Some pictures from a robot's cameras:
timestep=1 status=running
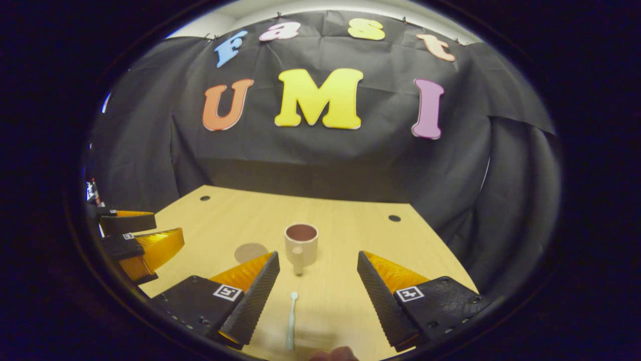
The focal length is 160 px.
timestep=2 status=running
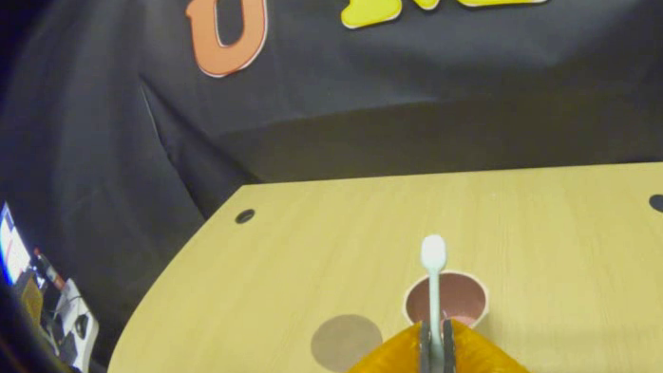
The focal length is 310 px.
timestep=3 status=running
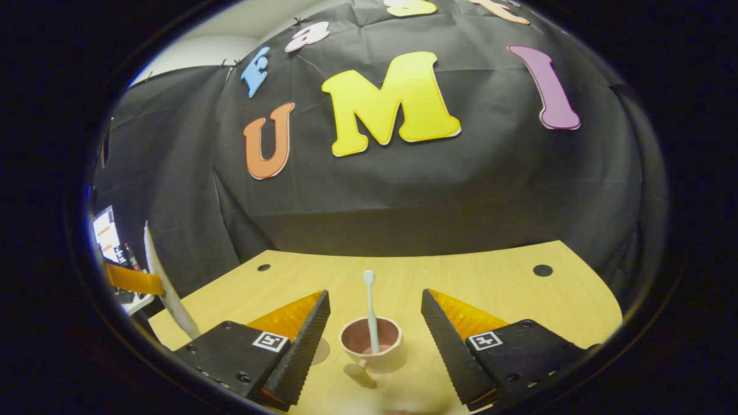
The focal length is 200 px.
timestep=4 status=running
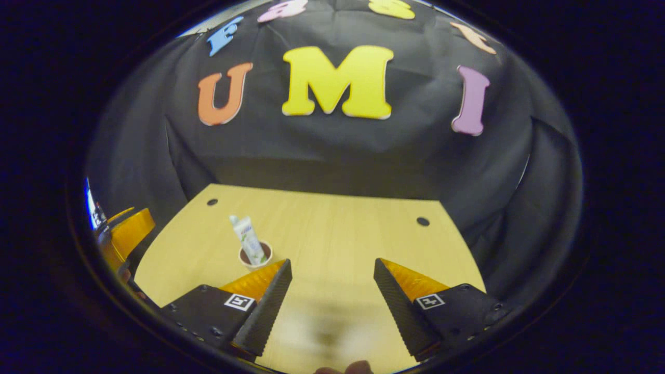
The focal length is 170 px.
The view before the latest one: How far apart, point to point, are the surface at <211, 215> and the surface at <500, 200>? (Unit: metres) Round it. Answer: Approx. 1.14m.
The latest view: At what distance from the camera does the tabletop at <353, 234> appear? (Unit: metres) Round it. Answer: Approx. 0.54m.
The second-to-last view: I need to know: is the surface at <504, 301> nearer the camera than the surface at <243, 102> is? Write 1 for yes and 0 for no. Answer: 1
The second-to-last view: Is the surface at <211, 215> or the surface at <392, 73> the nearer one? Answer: The surface at <392, 73>.
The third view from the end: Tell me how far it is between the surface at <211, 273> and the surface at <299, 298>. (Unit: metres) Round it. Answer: Approx. 0.24m.
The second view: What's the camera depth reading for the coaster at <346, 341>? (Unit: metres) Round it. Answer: Approx. 0.33m.
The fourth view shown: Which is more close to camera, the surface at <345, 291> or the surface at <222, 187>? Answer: The surface at <345, 291>.
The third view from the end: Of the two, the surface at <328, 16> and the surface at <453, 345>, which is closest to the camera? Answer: The surface at <453, 345>.
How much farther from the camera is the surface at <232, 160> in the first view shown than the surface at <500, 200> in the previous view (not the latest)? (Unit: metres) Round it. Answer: 0.29m.
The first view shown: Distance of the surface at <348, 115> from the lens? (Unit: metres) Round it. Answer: Approx. 0.59m.
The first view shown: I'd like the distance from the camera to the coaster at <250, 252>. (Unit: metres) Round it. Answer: Approx. 0.37m.
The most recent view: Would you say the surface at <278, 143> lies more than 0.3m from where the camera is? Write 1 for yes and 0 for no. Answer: 1
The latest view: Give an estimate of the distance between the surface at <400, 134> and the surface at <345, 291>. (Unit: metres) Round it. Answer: Approx. 0.54m.
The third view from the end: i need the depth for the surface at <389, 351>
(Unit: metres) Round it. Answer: Approx. 0.11m.
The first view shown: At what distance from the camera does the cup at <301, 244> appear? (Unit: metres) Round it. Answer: Approx. 0.31m.
